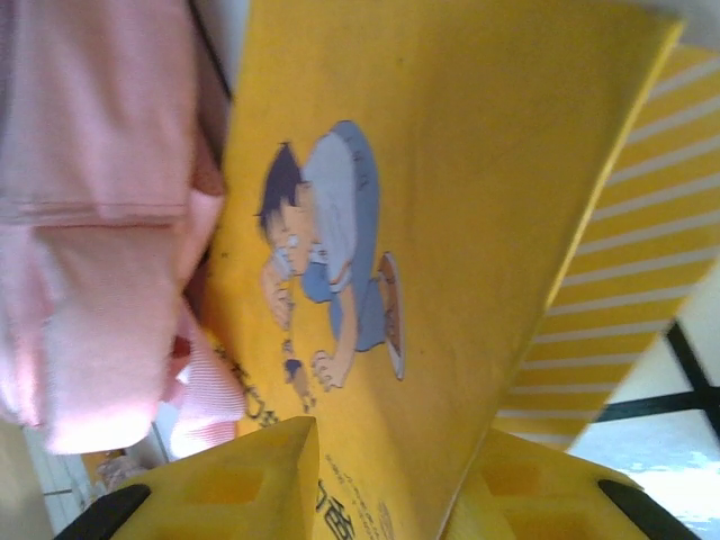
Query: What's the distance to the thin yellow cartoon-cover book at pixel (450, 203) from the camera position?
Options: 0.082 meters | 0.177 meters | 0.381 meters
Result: 0.082 meters
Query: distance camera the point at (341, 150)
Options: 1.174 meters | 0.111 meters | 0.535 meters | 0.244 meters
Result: 0.111 meters
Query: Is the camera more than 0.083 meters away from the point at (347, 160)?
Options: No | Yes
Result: Yes
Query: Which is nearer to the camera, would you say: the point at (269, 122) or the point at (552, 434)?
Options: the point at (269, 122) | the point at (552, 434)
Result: the point at (552, 434)
